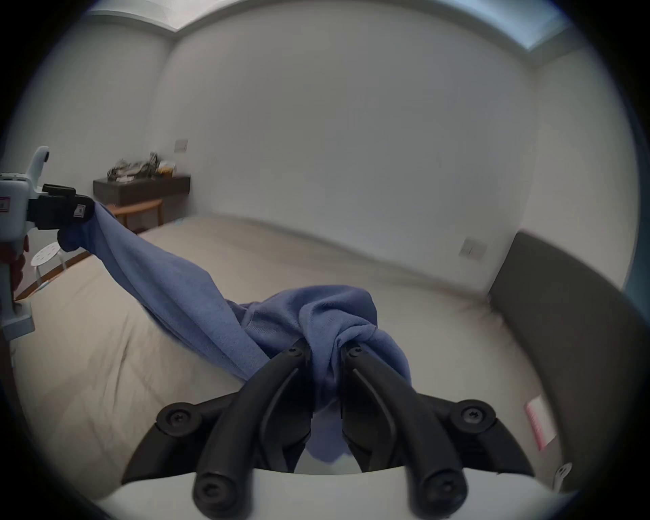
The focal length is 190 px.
Input: What's the camera's distance to point [227, 193]? Measure in mm. A rough figure will do.
Output: 1152
Input: Now find how far point [282, 148] is from point [227, 193]. Measure in mm. A rough figure will do.
Output: 493
Input: How far from the camera would you say point [359, 235] is? Measure in mm. A rough figure will do.
Output: 1067
